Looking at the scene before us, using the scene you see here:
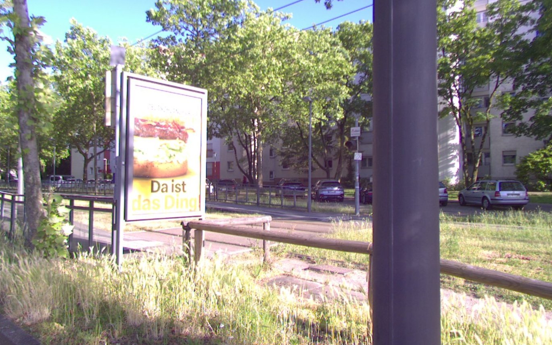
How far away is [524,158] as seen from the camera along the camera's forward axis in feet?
116

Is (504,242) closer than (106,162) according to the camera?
Yes

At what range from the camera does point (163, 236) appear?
9638mm

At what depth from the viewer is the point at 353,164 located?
47.6m

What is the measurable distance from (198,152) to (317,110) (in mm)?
27510

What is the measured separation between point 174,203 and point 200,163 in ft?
2.50

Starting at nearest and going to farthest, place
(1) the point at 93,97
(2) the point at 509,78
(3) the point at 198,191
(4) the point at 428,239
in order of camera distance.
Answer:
(3) the point at 198,191
(4) the point at 428,239
(1) the point at 93,97
(2) the point at 509,78

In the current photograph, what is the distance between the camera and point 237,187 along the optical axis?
63.3 ft

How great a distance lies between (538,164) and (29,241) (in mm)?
36446

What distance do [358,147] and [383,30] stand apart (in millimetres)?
46182

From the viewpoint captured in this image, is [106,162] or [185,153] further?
[106,162]

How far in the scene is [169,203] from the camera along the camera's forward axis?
5.74 m

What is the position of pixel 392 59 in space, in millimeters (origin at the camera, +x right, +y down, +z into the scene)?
(576, -546, 2031)

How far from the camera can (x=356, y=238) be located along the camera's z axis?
893 centimetres

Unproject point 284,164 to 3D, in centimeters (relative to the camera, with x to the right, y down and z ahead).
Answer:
(95, -96, 4658)

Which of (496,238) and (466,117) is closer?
(496,238)

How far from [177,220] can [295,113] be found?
977 inches

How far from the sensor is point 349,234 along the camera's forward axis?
30.1 ft

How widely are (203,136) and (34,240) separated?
4.57 m

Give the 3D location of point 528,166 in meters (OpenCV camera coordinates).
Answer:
(20.40, -0.51, 33.59)

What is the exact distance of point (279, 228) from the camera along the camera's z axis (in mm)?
11663

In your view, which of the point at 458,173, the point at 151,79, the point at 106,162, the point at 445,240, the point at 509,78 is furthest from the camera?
the point at 106,162

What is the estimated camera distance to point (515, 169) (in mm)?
38554
